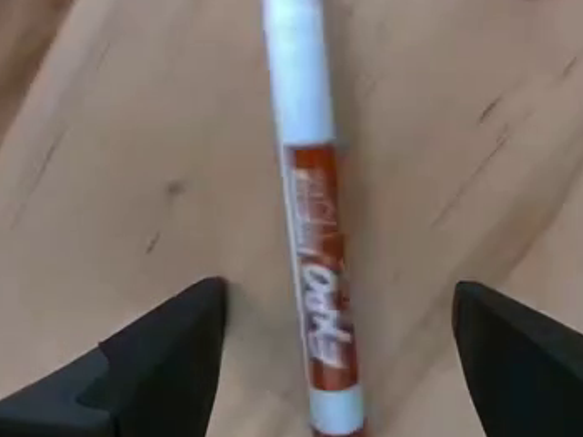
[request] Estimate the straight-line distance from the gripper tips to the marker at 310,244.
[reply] 20 mm.
